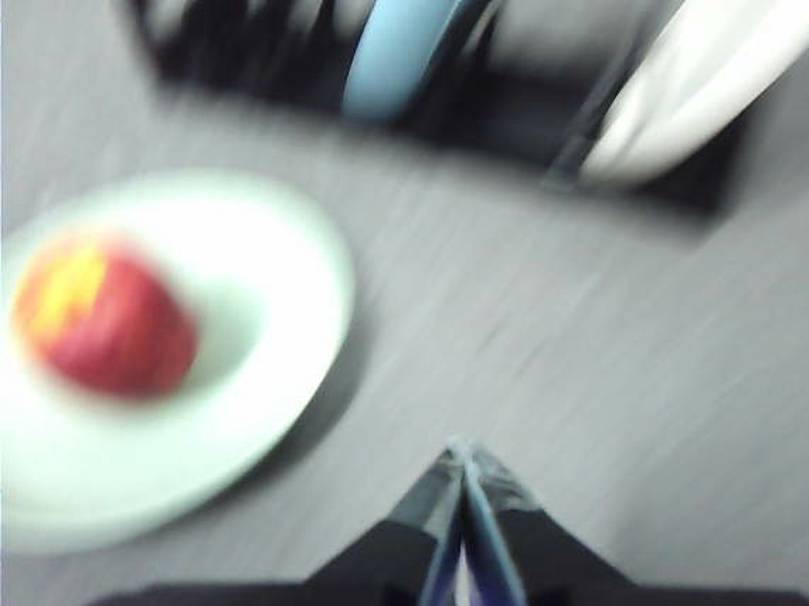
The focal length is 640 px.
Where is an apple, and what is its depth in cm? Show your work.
Pixel: (99, 317)
Endpoints: (74, 380), (141, 259)
Span in pixels = sqrt((141 - 74)**2 + (380 - 259)**2) = 138 px
Physical span ~ 5.6 cm
Distance from the camera = focal length * physical span / span in pixels = 640 * 5.6 / 138 = 26.0 cm
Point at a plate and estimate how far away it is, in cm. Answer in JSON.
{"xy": [719, 50], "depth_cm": 27.2}
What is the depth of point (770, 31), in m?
0.254
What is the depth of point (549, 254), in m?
0.370
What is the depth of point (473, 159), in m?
0.404
